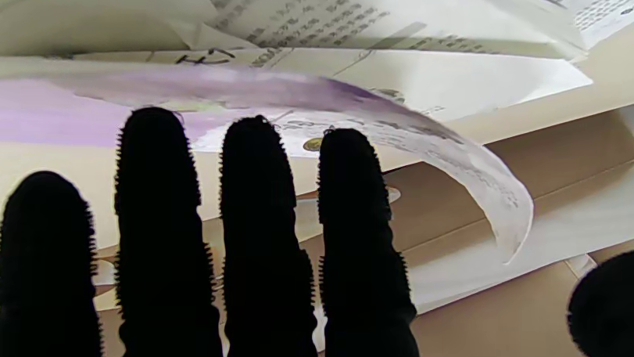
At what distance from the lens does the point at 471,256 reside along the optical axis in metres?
0.56

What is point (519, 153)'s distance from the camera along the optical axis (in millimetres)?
609

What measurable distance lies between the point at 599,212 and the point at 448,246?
0.707 ft

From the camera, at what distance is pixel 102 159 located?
24.4cm

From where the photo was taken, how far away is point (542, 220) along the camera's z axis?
1.882 feet

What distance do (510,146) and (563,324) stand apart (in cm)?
24.2

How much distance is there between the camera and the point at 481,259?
0.56 metres

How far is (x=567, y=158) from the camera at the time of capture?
2.014ft

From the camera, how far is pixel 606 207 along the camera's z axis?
1.936ft

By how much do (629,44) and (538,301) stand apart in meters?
0.34

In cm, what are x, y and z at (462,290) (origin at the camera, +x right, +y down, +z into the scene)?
(18.4, 14.2, 54.5)

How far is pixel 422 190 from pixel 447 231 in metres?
0.07

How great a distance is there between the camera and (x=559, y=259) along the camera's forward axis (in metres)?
0.56

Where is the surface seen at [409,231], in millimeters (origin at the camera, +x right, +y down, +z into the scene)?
(122, 70, 572)

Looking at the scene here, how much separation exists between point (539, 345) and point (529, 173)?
224mm

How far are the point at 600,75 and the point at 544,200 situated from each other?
22.9 cm

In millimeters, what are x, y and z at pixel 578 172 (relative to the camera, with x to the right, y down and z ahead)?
(364, -8, 606)

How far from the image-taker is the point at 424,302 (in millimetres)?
538
